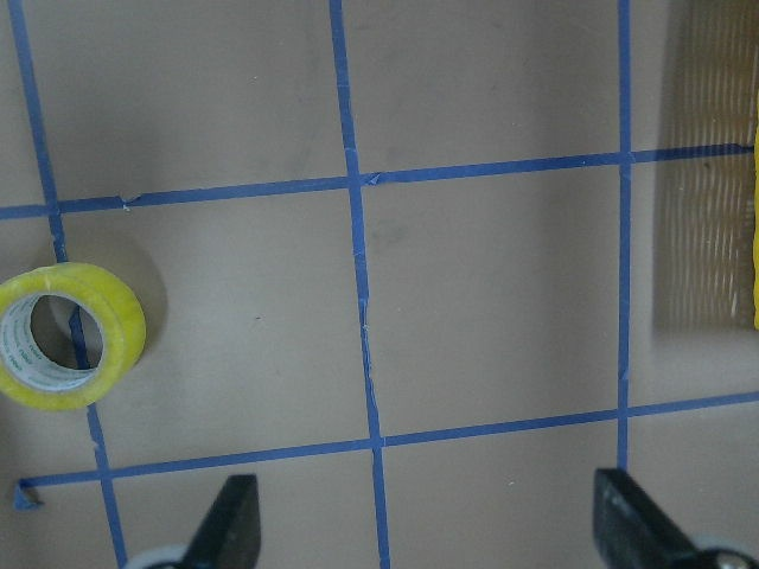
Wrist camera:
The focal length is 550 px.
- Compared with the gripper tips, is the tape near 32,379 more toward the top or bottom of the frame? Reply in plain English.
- The tape near 32,379 is closer to the top edge than the gripper tips.
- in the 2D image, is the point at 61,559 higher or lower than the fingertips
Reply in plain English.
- In the 2D image, the point at 61,559 appears lower than the fingertips.
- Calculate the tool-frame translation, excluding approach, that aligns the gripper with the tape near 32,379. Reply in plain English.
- You'd move 287 millimeters to the left and 47 millimeters down.
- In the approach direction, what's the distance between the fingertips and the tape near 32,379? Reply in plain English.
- 267 millimeters forward.
